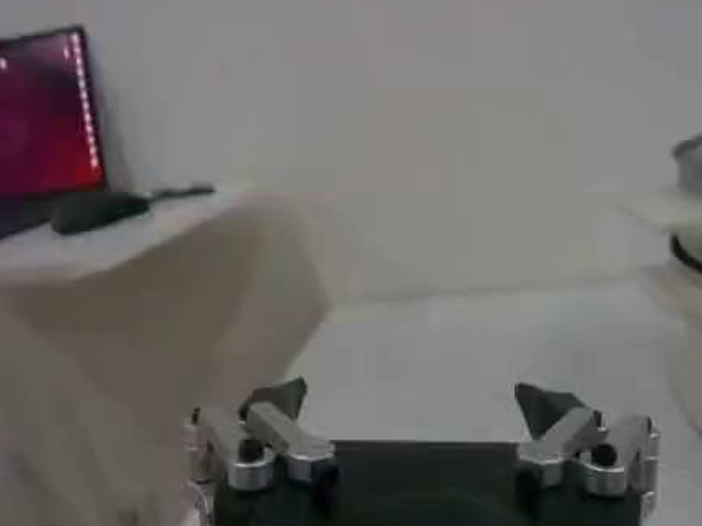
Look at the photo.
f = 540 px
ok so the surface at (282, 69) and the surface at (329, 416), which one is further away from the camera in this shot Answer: the surface at (282, 69)
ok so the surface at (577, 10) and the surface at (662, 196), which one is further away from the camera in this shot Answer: the surface at (577, 10)
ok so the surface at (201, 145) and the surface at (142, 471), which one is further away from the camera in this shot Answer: the surface at (142, 471)
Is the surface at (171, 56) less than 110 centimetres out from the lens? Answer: yes
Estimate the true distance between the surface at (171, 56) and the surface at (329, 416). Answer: 58.4 centimetres
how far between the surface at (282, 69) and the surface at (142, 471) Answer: 81.1 centimetres
